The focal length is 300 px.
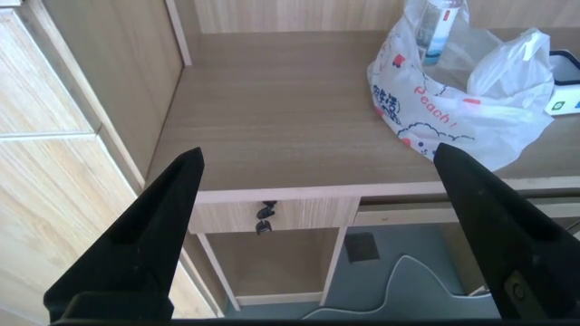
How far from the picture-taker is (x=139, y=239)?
8.4cm

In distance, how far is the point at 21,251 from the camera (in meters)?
0.54

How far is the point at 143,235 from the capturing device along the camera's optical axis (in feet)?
0.28

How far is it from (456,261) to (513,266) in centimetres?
115.6

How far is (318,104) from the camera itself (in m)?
0.54

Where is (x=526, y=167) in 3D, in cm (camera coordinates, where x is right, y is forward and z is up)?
(36.3, 45.2, 0.7)

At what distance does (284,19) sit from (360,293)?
87.3 cm

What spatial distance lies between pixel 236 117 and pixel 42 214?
329mm

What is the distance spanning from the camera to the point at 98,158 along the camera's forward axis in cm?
36.4

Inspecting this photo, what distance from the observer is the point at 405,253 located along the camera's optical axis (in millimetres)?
1103

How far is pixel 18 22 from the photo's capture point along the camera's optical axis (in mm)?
242

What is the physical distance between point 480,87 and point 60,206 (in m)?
0.62

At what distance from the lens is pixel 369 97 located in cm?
55.1

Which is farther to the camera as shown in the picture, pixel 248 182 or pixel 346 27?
pixel 346 27

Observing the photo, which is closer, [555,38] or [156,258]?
[156,258]

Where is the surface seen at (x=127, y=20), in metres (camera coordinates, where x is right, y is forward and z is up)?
(-0.209, 0.387, 0.197)

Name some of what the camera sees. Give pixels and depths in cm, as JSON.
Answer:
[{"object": "shopping bag", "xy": [454, 100], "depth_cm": 39.1}]

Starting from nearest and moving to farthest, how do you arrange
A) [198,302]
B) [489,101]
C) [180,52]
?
1. [489,101]
2. [180,52]
3. [198,302]
